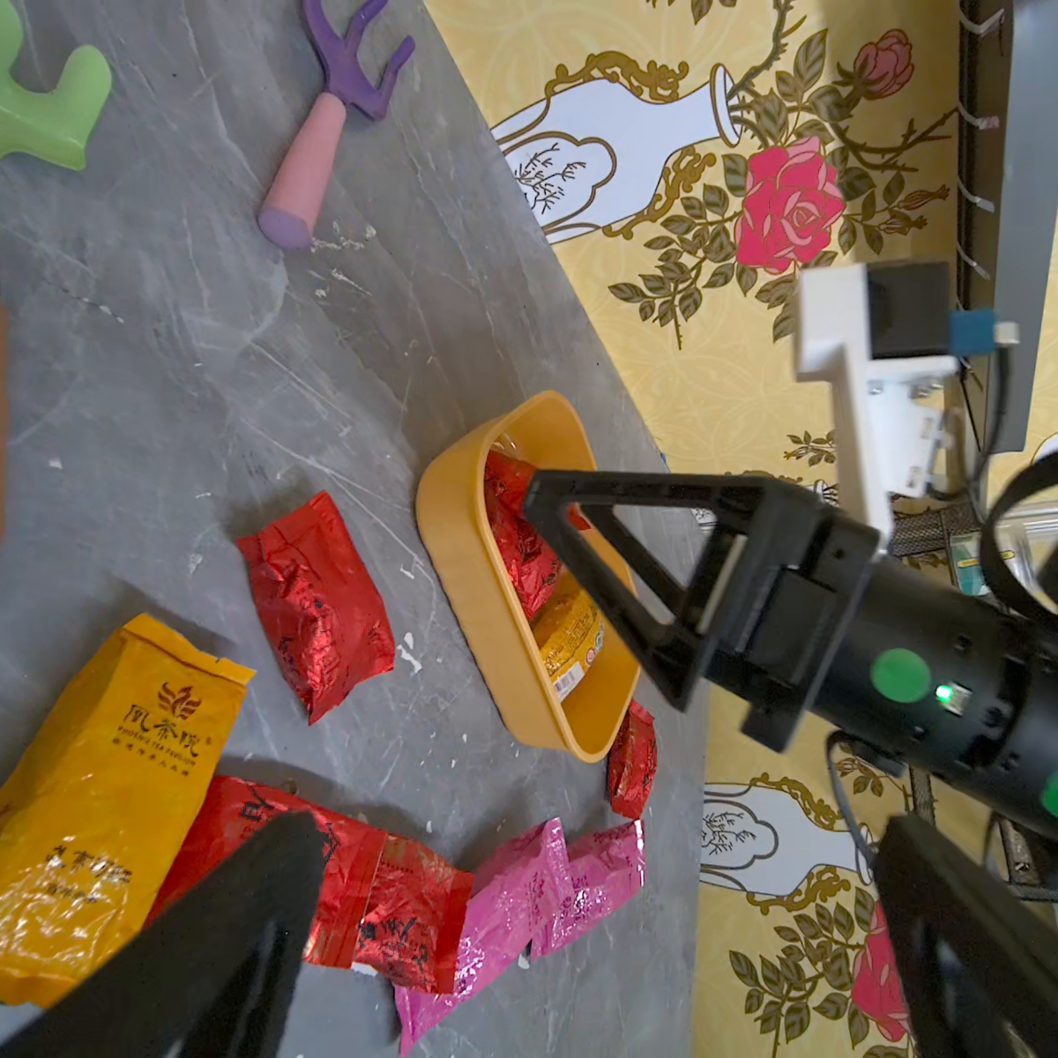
The span of the red sachet seen at 310,582 along its longest direction is 8.9 cm.
Depth-wise, of the red sachet seen at 310,582 and the pink sachet seen at 522,887, the nearer is the red sachet.
